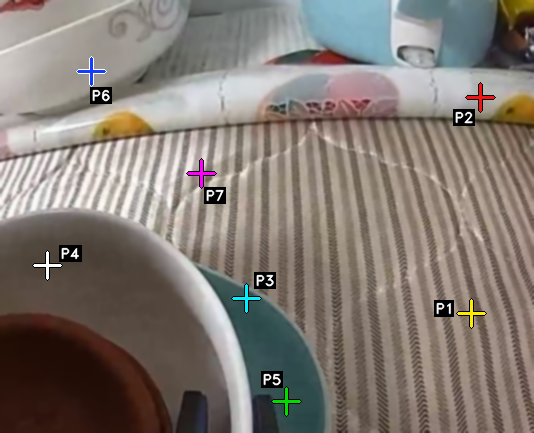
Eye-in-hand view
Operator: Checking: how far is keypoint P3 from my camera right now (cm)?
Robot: About 14 cm from the camera.
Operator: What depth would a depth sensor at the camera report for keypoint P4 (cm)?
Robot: Roughly 13 cm from the viewpoint.
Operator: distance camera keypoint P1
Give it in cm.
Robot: 17 cm.
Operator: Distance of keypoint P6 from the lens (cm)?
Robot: Close to 24 cm.
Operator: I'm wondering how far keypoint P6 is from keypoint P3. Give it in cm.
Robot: approx 18 cm
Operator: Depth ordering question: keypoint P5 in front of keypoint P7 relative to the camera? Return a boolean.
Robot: True
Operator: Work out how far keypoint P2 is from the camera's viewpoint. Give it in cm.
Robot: It's roughly 24 cm from the lens.
